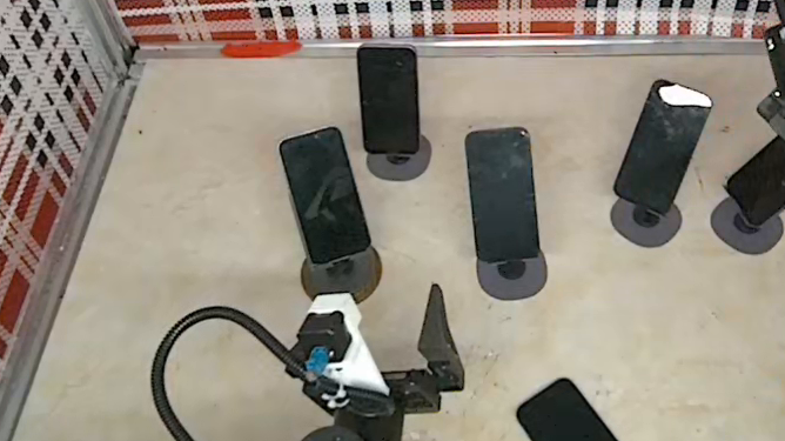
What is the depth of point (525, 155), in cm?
93.1
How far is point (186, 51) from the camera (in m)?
1.27
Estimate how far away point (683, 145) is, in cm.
97.2
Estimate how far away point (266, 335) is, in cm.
66.4
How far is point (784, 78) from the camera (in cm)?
68.8
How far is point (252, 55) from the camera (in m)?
1.25
